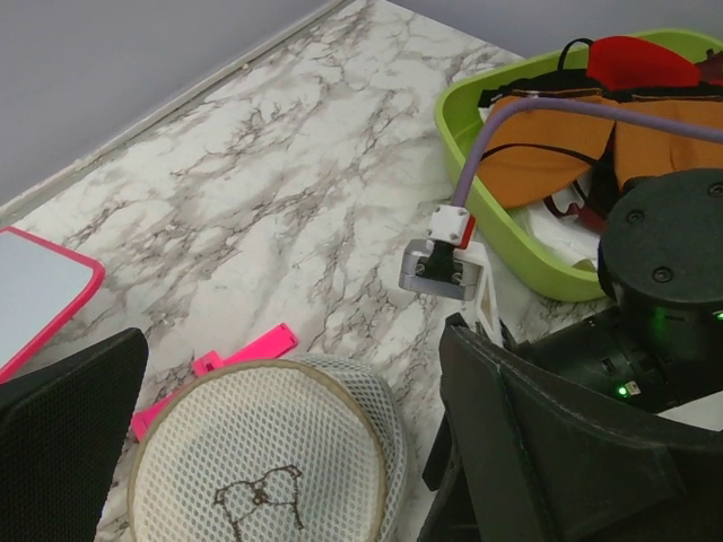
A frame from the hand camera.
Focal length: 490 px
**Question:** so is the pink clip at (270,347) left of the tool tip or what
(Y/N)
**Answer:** Y

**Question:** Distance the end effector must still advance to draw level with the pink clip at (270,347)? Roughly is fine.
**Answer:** Roughly 16 cm ahead of the tips.

